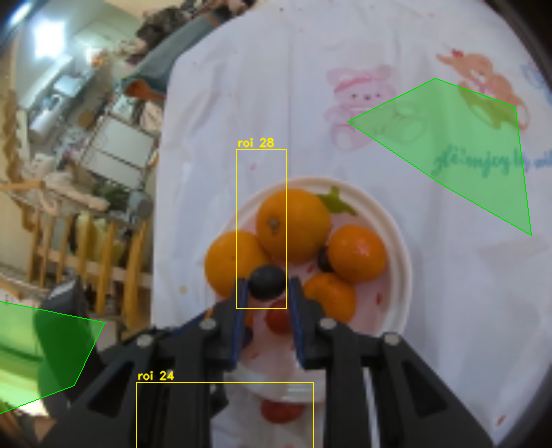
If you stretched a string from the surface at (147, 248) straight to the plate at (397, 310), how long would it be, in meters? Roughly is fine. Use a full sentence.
The plate at (397, 310) lies at a distance from the surface at (147, 248) of about 1.69 m.

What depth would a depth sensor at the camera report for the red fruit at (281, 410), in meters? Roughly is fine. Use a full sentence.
The camera's distance to the red fruit at (281, 410) comes out to 0.13 m.

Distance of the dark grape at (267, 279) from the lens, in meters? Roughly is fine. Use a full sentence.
The image puts the dark grape at (267, 279) at a depth of 0.12 m.

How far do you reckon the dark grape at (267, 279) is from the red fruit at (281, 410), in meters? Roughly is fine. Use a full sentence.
Between the dark grape at (267, 279) and the red fruit at (281, 410), the distance is 0.12 m.

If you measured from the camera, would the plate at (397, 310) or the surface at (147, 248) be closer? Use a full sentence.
In the comparison between the plate at (397, 310) and the surface at (147, 248), the closer to the camera is the plate at (397, 310).

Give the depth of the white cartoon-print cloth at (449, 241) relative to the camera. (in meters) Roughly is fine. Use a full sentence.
The white cartoon-print cloth at (449, 241) sits 0.11 m from the camera.

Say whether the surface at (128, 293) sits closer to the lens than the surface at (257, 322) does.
no

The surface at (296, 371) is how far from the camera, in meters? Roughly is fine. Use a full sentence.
The image puts the surface at (296, 371) at a depth of 0.15 m.

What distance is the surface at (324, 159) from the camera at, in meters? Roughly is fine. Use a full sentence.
The camera is separated from the surface at (324, 159) by 0.20 m.

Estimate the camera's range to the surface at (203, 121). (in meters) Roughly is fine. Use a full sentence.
From the lens, the surface at (203, 121) is about 0.32 m away.

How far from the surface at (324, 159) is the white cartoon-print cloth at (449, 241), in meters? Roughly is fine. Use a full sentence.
The Euclidean distance from the white cartoon-print cloth at (449, 241) to the surface at (324, 159) measures 0.14 m.

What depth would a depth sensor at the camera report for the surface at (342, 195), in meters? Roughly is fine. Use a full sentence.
The depth at the surface at (342, 195) is 0.17 m.

